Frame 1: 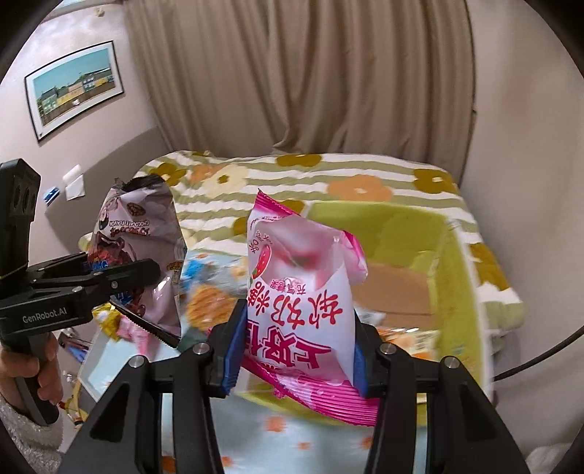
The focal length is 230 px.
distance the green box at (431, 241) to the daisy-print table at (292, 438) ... 40.1 cm
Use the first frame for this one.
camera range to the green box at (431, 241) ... 35.5 cm
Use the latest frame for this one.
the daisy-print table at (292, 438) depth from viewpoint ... 23.5 cm
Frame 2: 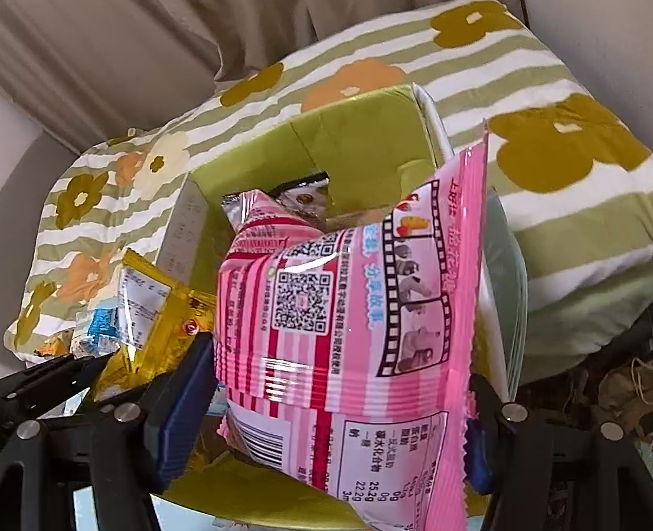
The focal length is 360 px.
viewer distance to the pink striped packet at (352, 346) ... 8.7 cm
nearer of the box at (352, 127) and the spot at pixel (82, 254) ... the box at (352, 127)
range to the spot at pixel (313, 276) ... 9.4 cm
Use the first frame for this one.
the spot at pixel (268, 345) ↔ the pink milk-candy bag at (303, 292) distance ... 3.1 cm
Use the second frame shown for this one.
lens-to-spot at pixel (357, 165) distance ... 36.4 cm
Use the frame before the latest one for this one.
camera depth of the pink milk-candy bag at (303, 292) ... 9.7 cm
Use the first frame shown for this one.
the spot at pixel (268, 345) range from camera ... 9.9 cm
